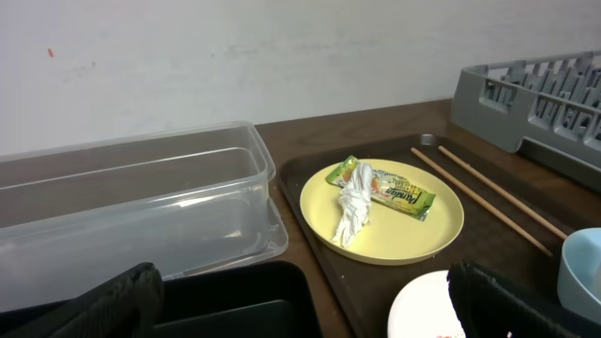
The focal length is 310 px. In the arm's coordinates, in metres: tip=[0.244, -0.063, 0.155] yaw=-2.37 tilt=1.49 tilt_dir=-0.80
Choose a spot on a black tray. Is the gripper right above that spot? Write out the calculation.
Black tray: pixel (366, 284)
Going straight down, the gripper lands: below the image
Error right in the image ~ 0.059 m
Error up in the image ~ 0.122 m
Image right, in the arm's axes = (cos(yaw), sin(yaw)) = (cos(-2.37), sin(-2.37)) = (-0.717, -0.697)
Image up, in the arm's axes = (-sin(yaw), cos(yaw)) = (0.697, -0.717)
Move = error right * image right + error up * image up = 0.059 * (-0.717, -0.697) + 0.122 * (0.697, -0.717) = (0.043, -0.129) m
Goal = tip + move = (0.244, -0.063) + (0.043, -0.129) = (0.287, -0.192) m
Length of the move = sqrt(0.043**2 + (-0.129)**2) = 0.136 m
Lined up (within 0.02 m)? 0.136 >= 0.02, so no
